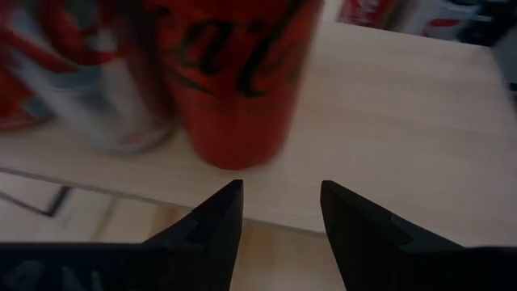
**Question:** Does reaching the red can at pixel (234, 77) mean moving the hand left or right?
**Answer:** left

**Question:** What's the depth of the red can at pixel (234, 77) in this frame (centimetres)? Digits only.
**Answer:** 9.0

